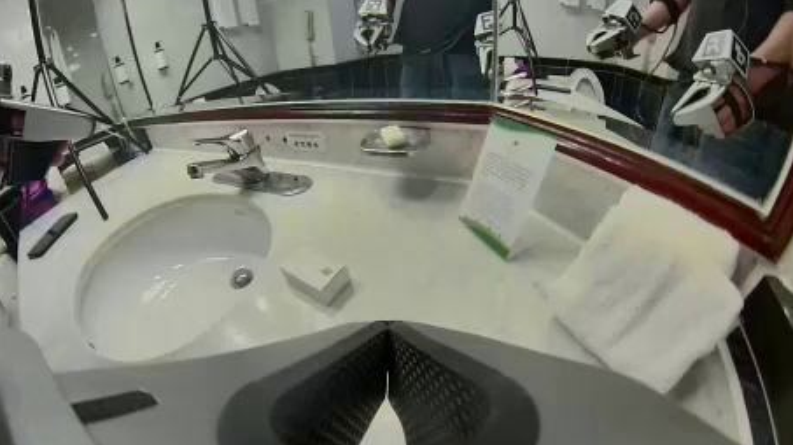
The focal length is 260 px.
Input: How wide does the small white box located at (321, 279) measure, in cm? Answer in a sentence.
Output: The real width of the small white box located at (321, 279) is roughly 4.7 cm.
